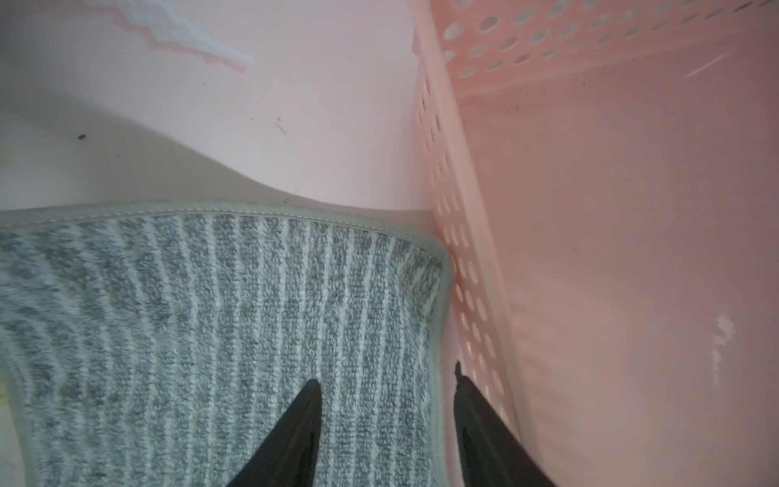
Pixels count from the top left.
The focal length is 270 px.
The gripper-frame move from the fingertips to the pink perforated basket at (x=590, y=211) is 0.12 m to the right, 0.03 m up and 0.09 m forward.
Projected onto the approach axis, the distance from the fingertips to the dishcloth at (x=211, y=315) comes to 0.05 m.
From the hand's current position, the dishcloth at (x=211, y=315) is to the left.
